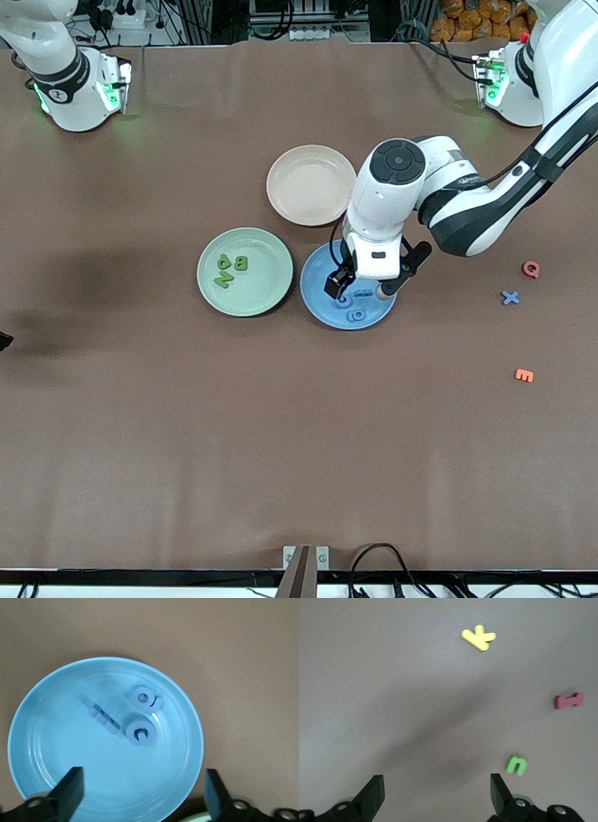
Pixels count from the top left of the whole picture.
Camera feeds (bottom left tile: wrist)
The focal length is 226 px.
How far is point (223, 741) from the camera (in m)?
0.27
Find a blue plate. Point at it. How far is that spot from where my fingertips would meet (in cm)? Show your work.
Where the fingertips would meet: pixel (144, 781), depth ≈ 16.4 cm
Blue plate: pixel (58, 729), depth ≈ 23.9 cm
Ahead = object depth − fingertip depth = 23.9 − 16.4 = 7.5 cm
Right of the fingertips ≈ -9.6 cm
Down from the fingertips ≈ -2.7 cm
Distance = √(ahead² + right² + down²) = √(7.5² + (-9.6)² + (-2.7)²) = 12.5 cm
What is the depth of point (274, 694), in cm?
26.8
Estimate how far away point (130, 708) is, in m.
0.24
